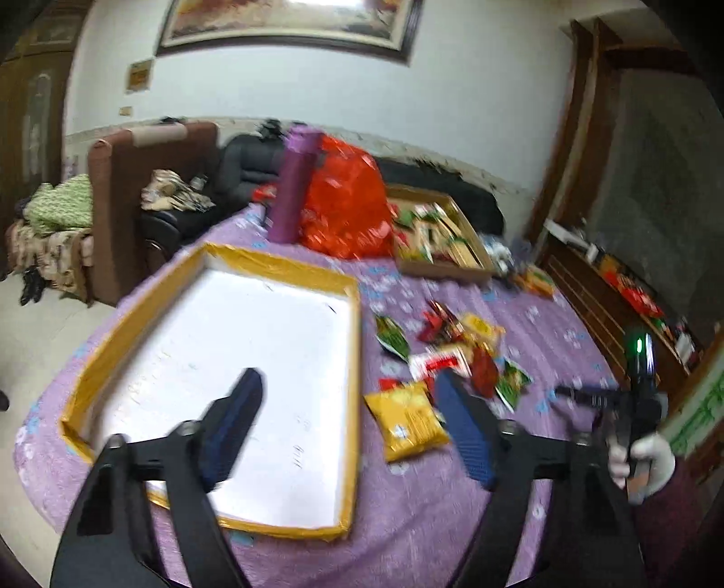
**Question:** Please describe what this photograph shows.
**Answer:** The photograph shows a robot's gripper in the foreground facing a table in a living room, on which there are a shallow white tray with yellow edges, assorted packaged items and several other objects.

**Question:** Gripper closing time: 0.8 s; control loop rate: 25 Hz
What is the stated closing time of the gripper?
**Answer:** 0.8 s

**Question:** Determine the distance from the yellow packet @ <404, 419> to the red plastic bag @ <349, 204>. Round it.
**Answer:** My estimate is 38 cm.

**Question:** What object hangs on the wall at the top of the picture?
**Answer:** It is a framed picture.

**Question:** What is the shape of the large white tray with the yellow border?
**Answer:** The tray is rectangular.

